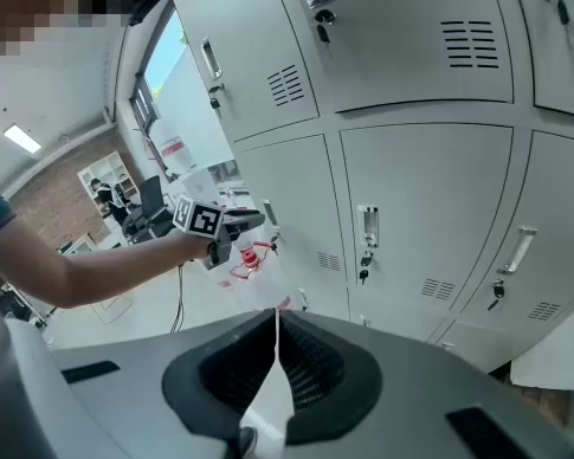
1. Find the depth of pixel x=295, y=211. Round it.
47 cm.
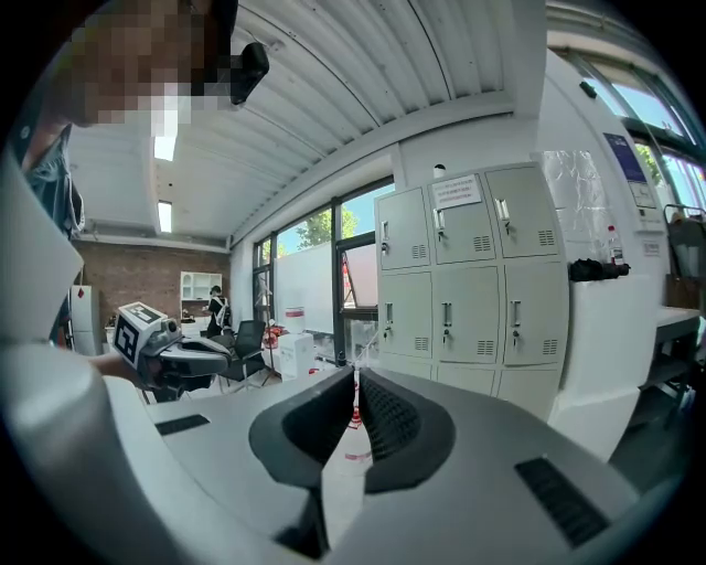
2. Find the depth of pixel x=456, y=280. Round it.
70 cm.
